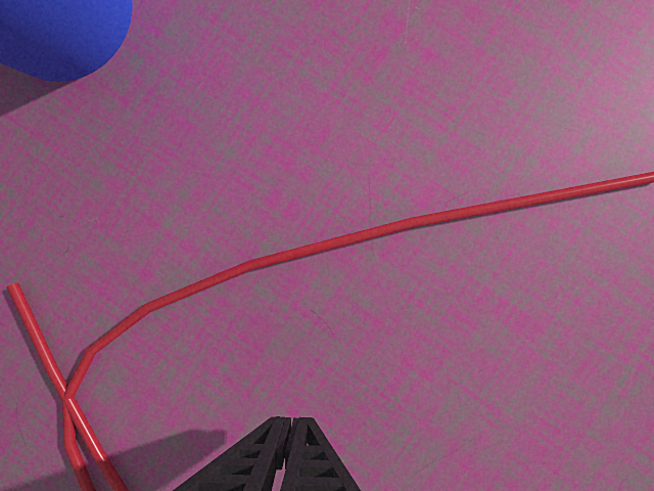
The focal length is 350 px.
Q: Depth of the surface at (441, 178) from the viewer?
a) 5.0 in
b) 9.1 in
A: a
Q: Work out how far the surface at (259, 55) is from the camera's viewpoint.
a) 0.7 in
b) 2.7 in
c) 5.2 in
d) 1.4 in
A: c
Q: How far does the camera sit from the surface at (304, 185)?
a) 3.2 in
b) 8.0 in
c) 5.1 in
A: c
